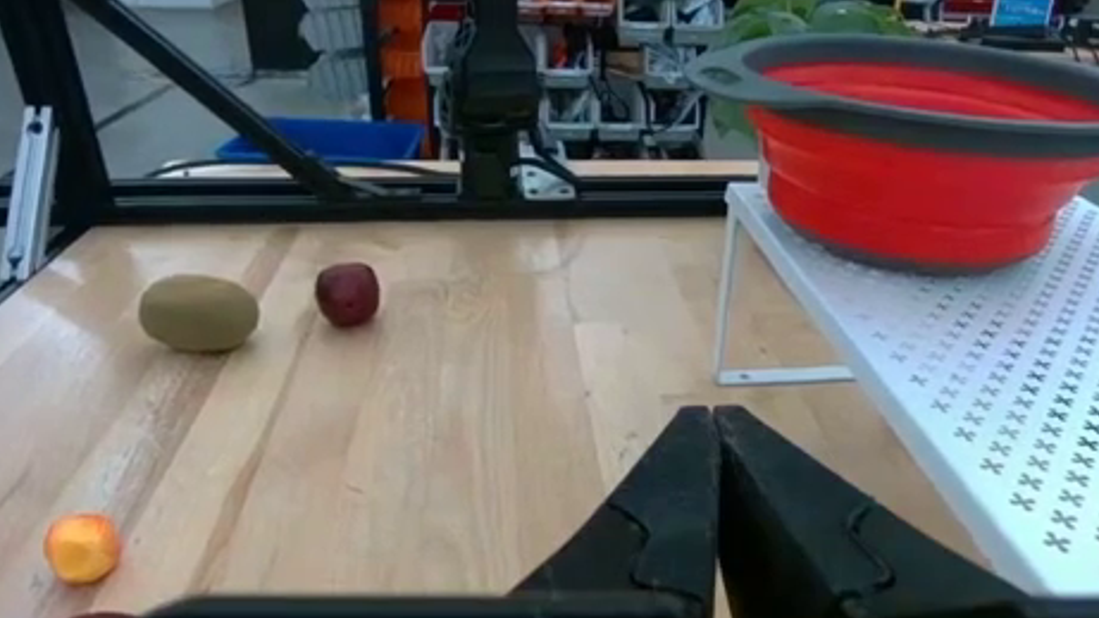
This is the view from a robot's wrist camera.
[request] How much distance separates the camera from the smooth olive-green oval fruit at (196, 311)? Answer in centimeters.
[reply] 49.9
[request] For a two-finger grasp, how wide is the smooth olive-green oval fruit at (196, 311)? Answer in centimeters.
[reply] 5.1
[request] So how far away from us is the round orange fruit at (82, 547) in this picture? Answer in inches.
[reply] 13.3
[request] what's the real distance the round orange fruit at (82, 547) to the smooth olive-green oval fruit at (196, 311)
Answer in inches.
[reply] 7.7
